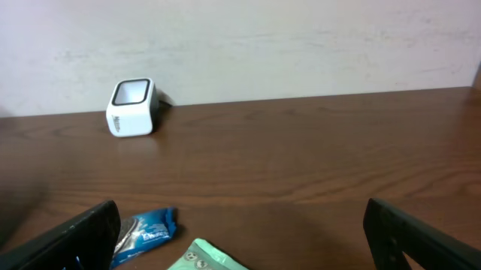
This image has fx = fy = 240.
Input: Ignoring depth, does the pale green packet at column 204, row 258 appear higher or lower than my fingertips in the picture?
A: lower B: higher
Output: A
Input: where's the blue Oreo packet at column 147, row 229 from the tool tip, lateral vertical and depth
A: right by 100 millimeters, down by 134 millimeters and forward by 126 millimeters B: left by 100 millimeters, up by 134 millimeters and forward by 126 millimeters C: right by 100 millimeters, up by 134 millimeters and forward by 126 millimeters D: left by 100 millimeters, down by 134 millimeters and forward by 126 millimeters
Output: D
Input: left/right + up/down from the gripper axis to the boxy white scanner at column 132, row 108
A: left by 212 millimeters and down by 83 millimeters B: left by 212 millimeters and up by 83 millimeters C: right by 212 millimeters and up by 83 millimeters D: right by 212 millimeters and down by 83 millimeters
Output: A
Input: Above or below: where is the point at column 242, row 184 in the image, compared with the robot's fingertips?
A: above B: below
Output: A
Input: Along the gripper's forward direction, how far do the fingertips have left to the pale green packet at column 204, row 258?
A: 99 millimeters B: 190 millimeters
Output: A
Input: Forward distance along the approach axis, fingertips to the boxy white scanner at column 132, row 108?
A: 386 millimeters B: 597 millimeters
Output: A
